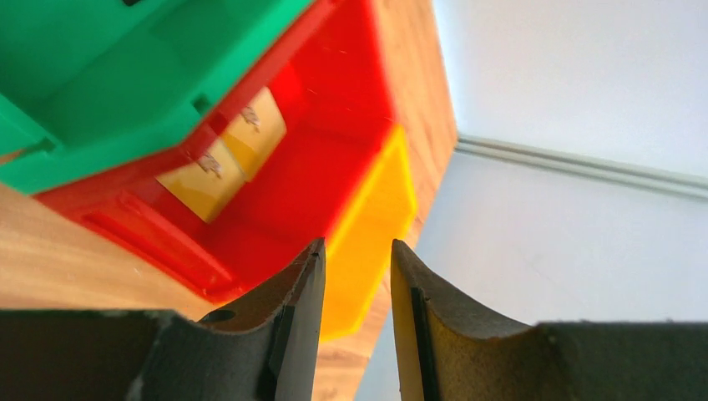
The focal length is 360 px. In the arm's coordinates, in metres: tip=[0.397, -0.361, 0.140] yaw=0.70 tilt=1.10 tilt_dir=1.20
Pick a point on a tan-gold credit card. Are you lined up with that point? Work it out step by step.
Tan-gold credit card: pixel (204, 183)
Going straight down, the gripper lands at: (165, 182)
Error right in the picture ≈ 0.026 m
Error up in the picture ≈ -0.010 m
Picture right, in the arm's axes = (cos(yaw), sin(yaw)) = (cos(0.70), sin(0.70)) = (0.765, 0.644)
Picture up, in the arm's axes = (-sin(yaw), cos(yaw)) = (-0.644, 0.765)
Move = error right · picture right + error up · picture up = 0.026 · (0.765, 0.644) + (-0.010) · (-0.644, 0.765) = (0.026, 0.009) m
New position = tip + move = (0.397, -0.361) + (0.026, 0.009) = (0.423, -0.352) m
Length of the move = √(0.026² + 0.009²) = 0.028 m
Lined up (within 0.02 m)? 0.028 ≥ 0.02, so no
